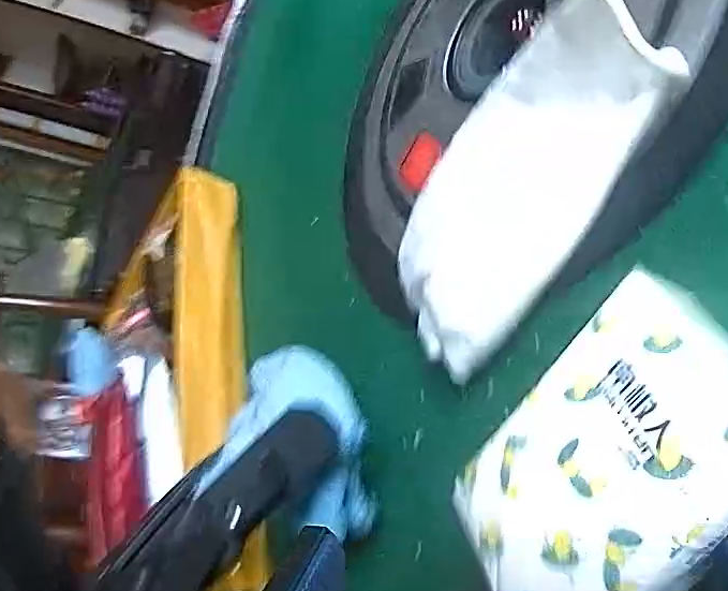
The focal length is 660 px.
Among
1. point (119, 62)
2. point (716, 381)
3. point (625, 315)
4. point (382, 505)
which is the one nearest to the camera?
point (716, 381)

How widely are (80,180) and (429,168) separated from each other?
3.566 metres

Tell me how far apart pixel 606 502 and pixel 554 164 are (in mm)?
96

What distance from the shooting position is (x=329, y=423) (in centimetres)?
19.4

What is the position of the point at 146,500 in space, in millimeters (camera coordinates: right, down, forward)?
(-123, 105, 336)

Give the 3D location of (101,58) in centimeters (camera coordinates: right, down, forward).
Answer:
(-150.1, -131.0, 328.9)

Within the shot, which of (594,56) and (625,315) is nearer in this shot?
(625,315)

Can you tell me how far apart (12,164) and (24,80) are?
1.669ft

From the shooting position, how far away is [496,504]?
0.140 meters

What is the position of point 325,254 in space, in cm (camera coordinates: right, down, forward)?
(-1.9, -2.0, 32.1)

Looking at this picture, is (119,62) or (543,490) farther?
(119,62)

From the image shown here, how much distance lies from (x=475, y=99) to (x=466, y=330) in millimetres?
101

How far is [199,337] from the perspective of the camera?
1.218 ft

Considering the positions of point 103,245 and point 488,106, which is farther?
point 103,245

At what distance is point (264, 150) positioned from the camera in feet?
1.527

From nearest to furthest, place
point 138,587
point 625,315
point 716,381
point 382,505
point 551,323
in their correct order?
point 716,381 → point 625,315 → point 138,587 → point 551,323 → point 382,505

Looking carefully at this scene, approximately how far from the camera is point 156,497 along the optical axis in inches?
13.06

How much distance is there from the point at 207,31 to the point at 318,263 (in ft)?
9.608

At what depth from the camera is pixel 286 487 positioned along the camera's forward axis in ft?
0.610

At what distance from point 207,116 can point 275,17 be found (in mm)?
132

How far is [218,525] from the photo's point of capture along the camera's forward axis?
0.565 feet

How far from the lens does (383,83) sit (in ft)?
1.038

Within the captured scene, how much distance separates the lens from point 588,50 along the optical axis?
160mm
